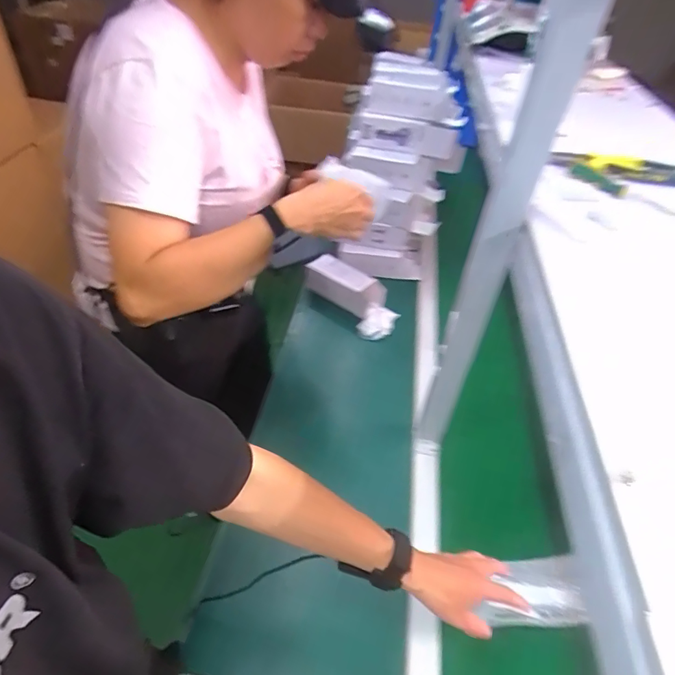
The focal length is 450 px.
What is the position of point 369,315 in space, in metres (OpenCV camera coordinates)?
(0.078, -0.054, 1.092)

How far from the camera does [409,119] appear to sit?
1.139 metres

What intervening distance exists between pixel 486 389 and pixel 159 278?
619mm

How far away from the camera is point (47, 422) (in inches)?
10.25

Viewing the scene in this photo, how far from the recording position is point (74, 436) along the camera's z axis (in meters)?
0.276

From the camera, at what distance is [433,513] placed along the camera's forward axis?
83.9 centimetres

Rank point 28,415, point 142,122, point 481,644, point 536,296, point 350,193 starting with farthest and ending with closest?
point 481,644 → point 350,193 → point 142,122 → point 536,296 → point 28,415

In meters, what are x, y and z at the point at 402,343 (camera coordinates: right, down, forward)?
(0.149, 0.013, 1.045)

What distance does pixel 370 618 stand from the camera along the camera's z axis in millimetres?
660

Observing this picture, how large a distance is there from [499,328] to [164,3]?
2.185ft

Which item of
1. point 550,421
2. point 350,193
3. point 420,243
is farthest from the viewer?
point 420,243

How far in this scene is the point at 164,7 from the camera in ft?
1.882

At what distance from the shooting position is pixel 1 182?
4.907ft

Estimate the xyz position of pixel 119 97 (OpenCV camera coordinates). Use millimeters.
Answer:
(-246, -272, 512)

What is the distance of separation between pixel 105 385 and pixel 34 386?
0.045 meters

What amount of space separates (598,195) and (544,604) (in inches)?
21.89

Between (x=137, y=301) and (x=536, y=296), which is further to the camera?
(x=137, y=301)

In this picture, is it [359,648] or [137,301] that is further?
[359,648]

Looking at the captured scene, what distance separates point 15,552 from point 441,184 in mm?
1289

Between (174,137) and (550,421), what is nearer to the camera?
(550,421)

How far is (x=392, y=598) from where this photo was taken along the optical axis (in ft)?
2.157

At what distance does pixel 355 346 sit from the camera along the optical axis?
1.053 meters

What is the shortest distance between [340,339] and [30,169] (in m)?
1.262
